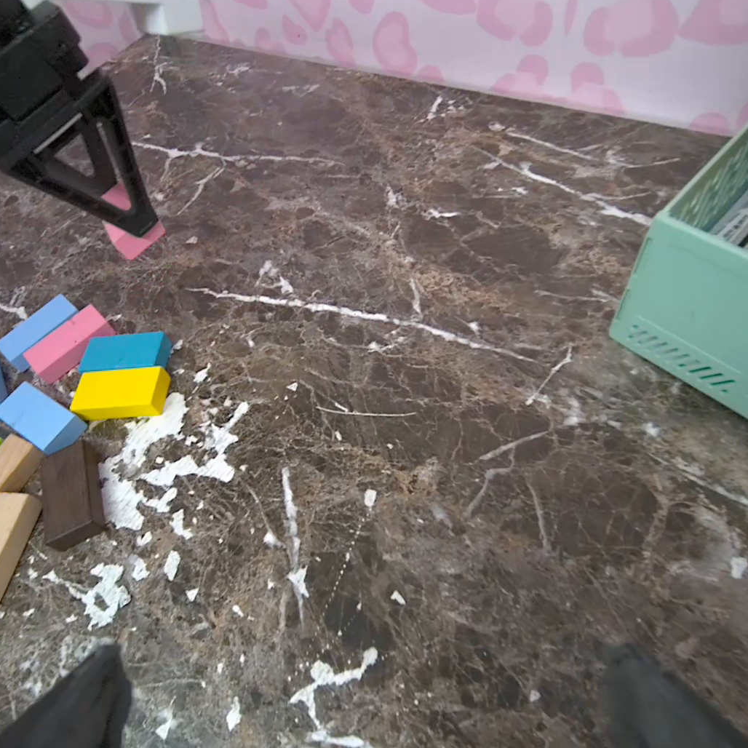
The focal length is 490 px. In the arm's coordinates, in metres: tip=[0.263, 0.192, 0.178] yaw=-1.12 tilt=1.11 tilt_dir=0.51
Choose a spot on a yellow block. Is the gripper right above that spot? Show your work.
Yellow block: pixel (124, 391)
Where the gripper would land: (411, 740)
Error right in the image ≈ -0.188 m
Error up in the image ≈ 0.188 m
Image right, in the arm's axes = (cos(yaw), sin(yaw)) = (cos(-1.12), sin(-1.12)) = (0.436, -0.900)
Image up, in the arm's axes = (-sin(yaw), cos(yaw)) = (0.900, 0.436)
Move = error right × image right + error up × image up = -0.188 × (0.436, -0.900) + 0.188 × (0.900, 0.436) = (0.087, 0.251) m
New position = tip + move = (0.263, 0.192) + (0.087, 0.251) = (0.350, 0.443) m
Distance to move = √(0.087² + 0.251²) = 0.266 m
Lined up (within 0.02 m)? 0.266 ≥ 0.02, so no
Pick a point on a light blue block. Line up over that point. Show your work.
Light blue block: pixel (57, 312)
Where the gripper would land: (411, 740)
Error right in the image ≈ -0.270 m
Error up in the image ≈ 0.267 m
Image right, in the arm's axes = (cos(yaw), sin(yaw)) = (cos(-1.12), sin(-1.12)) = (0.436, -0.900)
Image up, in the arm's axes = (-sin(yaw), cos(yaw)) = (0.900, 0.436)
Move = error right × image right + error up × image up = -0.270 × (0.436, -0.900) + 0.267 × (0.900, 0.436) = (0.123, 0.359) m
New position = tip + move = (0.263, 0.192) + (0.123, 0.359) = (0.386, 0.551) m
Distance to move = √(0.123² + 0.359²) = 0.379 m
Lined up already (within 0.02 m)? 0.379 ≥ 0.02, so no
